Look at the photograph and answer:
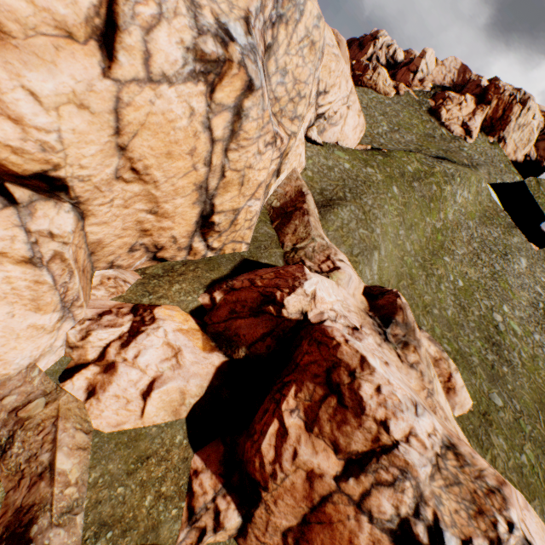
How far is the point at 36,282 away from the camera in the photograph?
10062 mm

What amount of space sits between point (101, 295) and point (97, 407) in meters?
5.45

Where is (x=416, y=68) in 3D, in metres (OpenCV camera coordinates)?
(35.89, -50.71, 67.75)

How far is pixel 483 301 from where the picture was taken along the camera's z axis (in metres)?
34.5

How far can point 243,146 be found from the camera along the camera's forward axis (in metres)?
13.1

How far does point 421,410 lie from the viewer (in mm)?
12203

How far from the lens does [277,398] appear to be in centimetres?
1210

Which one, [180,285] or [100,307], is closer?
[100,307]

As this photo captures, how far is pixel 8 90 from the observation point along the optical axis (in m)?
7.24

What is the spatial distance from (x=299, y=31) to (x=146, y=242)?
12.9m

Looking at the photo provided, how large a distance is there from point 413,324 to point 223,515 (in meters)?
17.6

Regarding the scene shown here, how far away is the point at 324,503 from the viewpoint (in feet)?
32.6

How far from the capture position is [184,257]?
58.3 feet

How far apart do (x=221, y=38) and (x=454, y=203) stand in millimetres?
43461

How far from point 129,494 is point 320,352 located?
9002 millimetres

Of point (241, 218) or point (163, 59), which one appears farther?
point (241, 218)

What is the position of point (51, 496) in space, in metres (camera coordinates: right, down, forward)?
(-6.98, 7.09, 8.61)

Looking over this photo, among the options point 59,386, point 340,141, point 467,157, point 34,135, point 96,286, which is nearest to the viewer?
point 34,135

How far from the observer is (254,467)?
34.9ft

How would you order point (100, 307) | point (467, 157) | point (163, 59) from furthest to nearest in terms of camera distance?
1. point (467, 157)
2. point (100, 307)
3. point (163, 59)

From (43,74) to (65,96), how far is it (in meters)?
0.61

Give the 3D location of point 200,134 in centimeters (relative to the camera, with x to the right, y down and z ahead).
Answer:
(-301, -580, 1141)
